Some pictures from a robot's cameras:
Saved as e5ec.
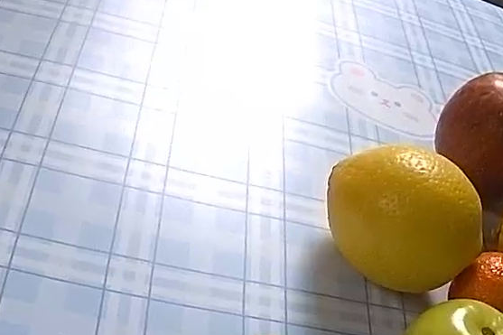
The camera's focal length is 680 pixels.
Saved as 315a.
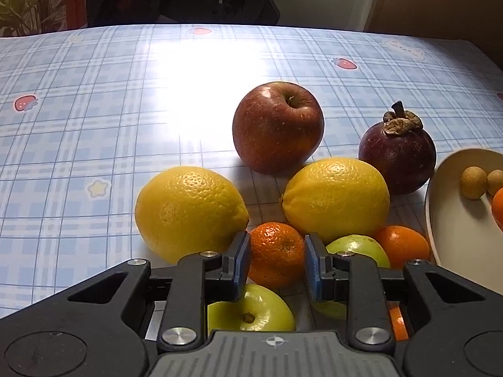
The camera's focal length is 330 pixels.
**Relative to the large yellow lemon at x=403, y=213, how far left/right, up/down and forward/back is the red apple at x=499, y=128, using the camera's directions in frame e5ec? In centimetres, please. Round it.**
Right 5 centimetres; up 4 centimetres; forward 5 centimetres

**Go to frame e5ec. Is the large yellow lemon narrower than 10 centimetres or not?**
Yes

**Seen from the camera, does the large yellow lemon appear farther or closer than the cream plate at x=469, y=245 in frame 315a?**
Closer

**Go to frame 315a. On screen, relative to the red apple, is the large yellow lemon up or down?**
Down

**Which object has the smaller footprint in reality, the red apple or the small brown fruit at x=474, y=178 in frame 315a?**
The small brown fruit

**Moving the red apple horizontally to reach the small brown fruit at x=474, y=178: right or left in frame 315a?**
Right

